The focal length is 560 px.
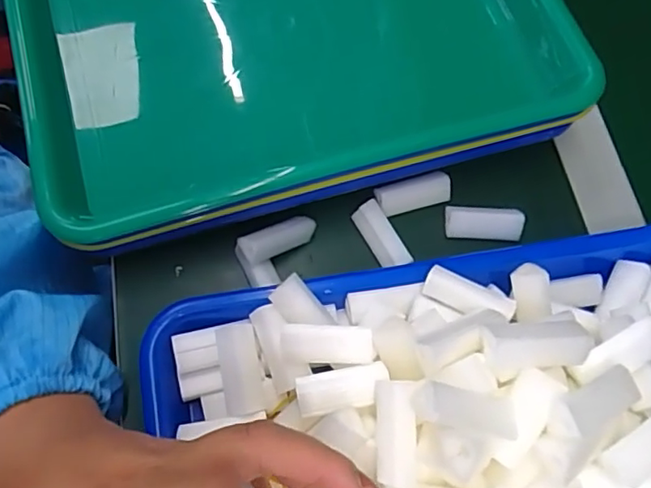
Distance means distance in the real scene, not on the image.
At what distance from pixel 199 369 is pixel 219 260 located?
73 mm

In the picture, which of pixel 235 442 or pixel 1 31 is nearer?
pixel 235 442

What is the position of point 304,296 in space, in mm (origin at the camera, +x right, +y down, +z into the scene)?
(-11, 28, 301)

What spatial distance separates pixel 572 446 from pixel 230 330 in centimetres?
17.1

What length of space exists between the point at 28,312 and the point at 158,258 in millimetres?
93

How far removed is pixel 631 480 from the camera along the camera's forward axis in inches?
10.03

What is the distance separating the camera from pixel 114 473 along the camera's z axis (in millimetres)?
198

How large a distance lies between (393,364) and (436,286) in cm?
4.7

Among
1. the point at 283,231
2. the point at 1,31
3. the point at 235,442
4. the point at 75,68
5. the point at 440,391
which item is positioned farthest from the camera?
the point at 1,31

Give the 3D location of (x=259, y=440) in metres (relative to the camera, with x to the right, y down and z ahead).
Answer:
(-0.024, 0.072, 0.205)

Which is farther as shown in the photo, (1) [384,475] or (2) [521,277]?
(2) [521,277]

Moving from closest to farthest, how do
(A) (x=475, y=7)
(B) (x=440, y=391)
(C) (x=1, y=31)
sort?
1. (B) (x=440, y=391)
2. (A) (x=475, y=7)
3. (C) (x=1, y=31)

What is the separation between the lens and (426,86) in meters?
0.492

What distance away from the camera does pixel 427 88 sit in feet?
1.617

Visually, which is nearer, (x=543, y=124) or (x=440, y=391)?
(x=440, y=391)

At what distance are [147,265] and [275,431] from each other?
164 mm

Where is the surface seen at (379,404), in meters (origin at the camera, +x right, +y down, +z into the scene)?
(0.025, 0.075, 0.266)

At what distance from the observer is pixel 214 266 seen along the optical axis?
1.125 feet

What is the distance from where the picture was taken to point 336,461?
20.4cm

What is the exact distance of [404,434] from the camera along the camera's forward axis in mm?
256

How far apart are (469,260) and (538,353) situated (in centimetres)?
7.6

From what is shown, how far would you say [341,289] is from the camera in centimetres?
31.1

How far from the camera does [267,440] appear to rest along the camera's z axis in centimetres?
20.5
